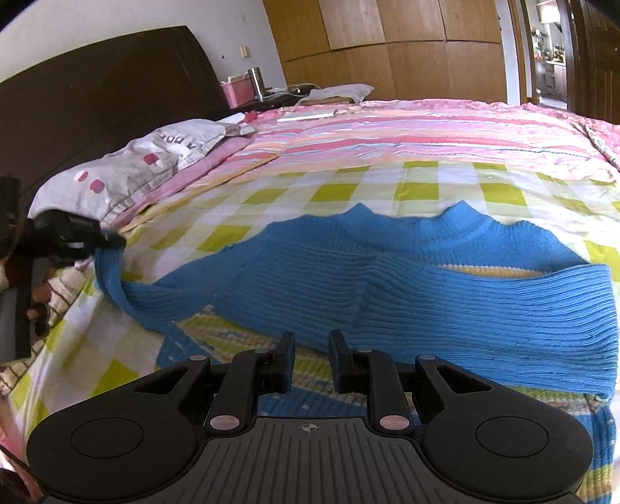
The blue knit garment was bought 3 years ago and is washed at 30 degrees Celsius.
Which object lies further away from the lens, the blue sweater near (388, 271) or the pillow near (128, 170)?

The more distant is the pillow.

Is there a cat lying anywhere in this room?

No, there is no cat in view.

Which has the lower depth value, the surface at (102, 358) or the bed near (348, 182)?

I'd say the surface at (102, 358).

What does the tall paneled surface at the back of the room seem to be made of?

Wood.

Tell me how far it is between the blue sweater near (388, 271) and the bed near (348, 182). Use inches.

Around 8.8 in.

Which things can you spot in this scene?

I can see a bed with checked and striped covers, a blue knit garment, pillows, a dark headboard, wood paneling, a doorway and black grippers.

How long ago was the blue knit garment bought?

3 years ago.

